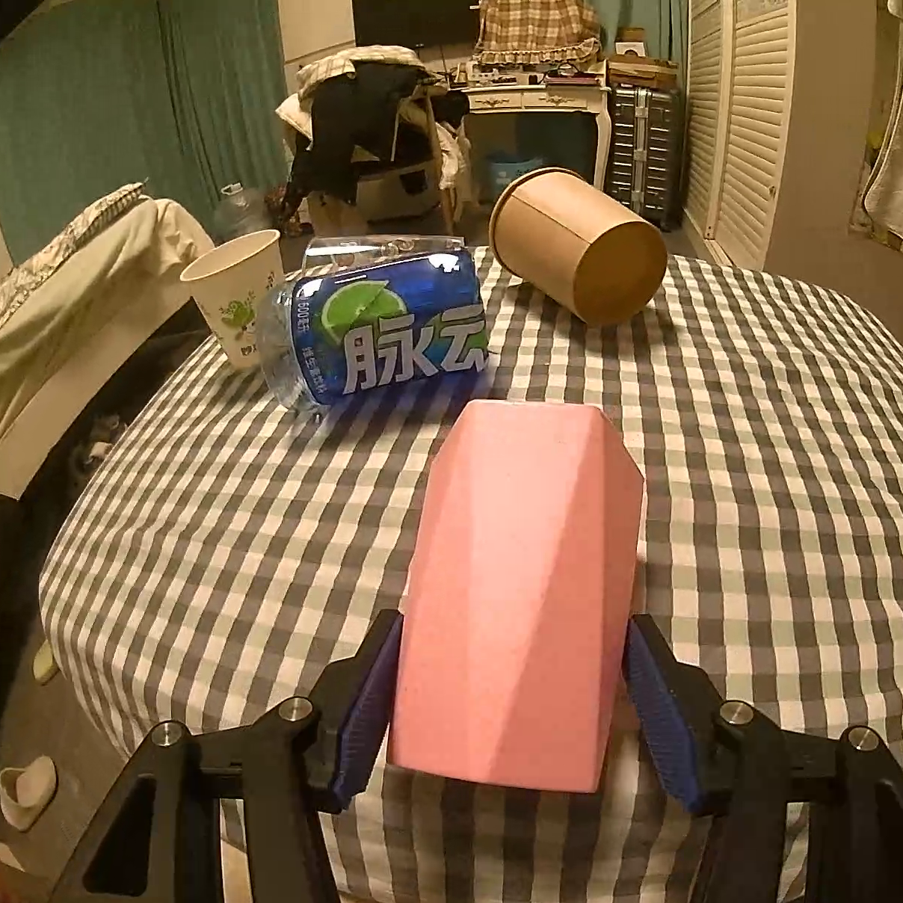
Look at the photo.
The real width of the pink faceted cup seen at 525,591 is roughly 0.053 meters.
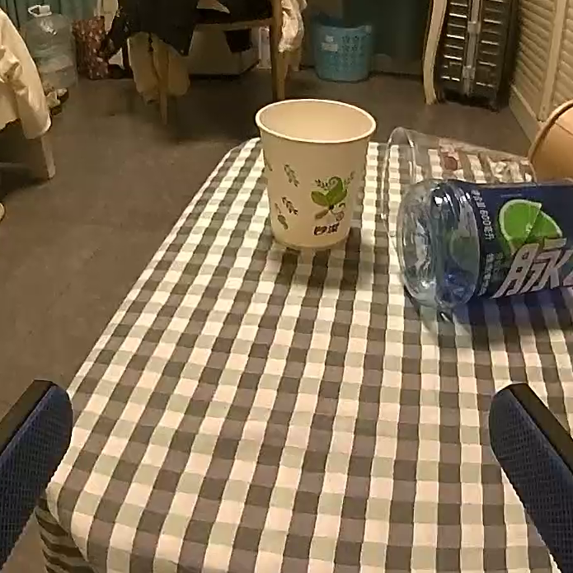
The real width of the white paper cup seen at 316,185 is roughly 0.057 meters.
